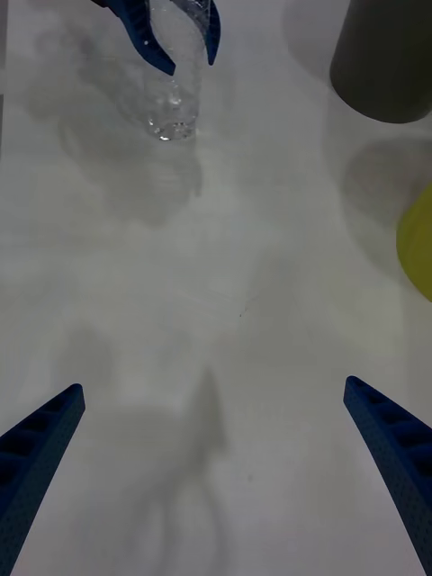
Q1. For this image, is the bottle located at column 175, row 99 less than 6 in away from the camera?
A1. No.

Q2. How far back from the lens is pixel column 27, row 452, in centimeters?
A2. Approximately 10.4 cm.

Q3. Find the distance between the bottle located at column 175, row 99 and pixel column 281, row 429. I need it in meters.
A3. About 0.366 m, straight-line.

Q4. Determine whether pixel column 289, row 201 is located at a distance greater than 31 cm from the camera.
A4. Yes.

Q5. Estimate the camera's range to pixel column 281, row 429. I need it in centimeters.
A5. Around 31.2 cm.

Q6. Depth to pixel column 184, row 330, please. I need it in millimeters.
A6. It's about 335 mm away.

